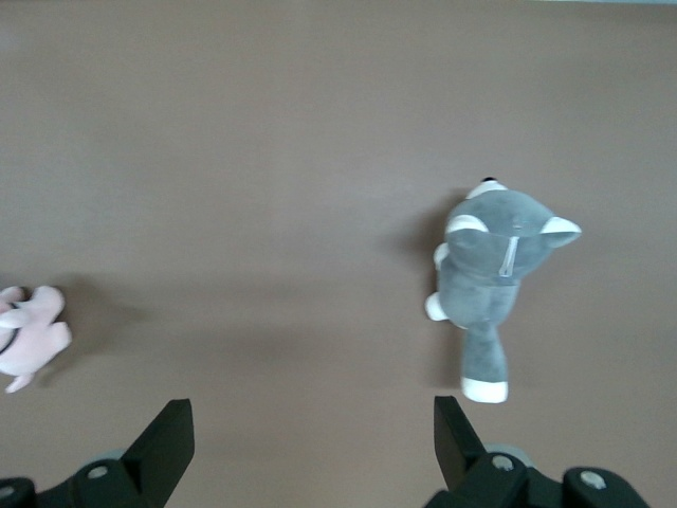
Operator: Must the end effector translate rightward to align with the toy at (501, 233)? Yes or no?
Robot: yes
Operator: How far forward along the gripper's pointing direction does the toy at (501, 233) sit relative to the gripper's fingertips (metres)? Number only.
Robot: 0.274
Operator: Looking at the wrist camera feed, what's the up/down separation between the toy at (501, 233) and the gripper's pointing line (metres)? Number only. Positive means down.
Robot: -0.052
